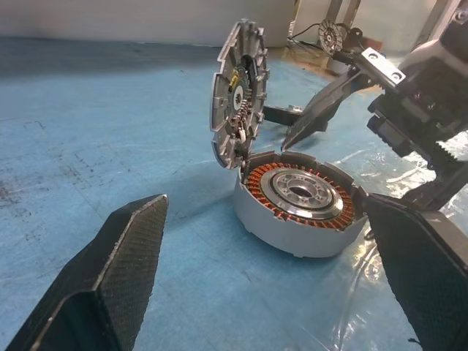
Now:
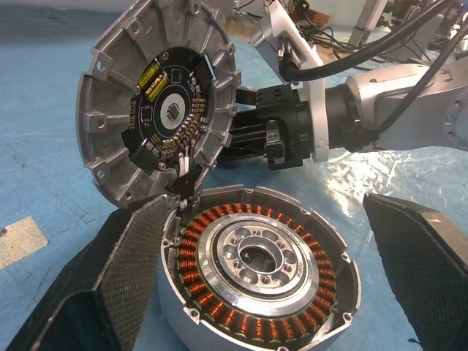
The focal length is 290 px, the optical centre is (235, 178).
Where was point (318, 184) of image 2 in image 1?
hidden
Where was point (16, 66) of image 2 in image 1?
[114, 91]
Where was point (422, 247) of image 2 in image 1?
on the gripper
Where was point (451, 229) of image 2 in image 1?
on the gripper
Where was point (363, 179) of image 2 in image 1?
hidden
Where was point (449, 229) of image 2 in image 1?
on the gripper
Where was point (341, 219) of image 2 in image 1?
hidden
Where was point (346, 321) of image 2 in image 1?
hidden
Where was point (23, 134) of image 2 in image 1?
[125, 145]
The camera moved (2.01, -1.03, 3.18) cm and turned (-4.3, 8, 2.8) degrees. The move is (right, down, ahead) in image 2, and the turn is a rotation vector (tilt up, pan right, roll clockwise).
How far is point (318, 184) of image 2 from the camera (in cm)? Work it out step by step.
In image 1: hidden, so can't triangulate
Estimated depth ≈ 25.3 cm
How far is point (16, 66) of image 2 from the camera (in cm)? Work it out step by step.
In image 1: (114, 91)
Lens distortion: too large to triangulate
Estimated depth ≈ 28.9 cm
